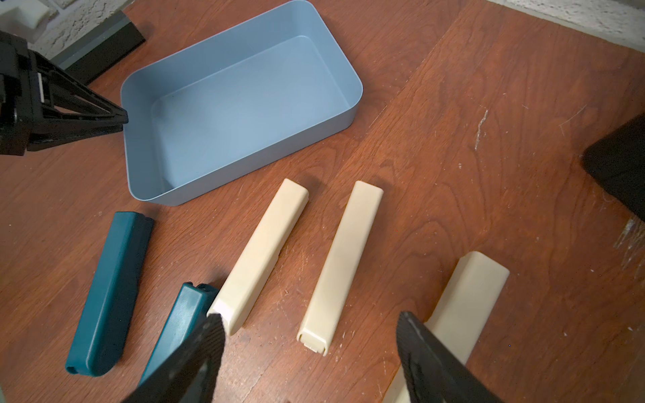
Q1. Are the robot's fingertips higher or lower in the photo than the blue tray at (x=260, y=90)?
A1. Lower.

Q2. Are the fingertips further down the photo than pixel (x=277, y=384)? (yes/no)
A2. No.

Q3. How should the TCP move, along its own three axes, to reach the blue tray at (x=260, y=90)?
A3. 3.0 in left, then 3.0 in up, then 10.7 in forward.

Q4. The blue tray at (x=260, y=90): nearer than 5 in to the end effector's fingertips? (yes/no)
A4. No.

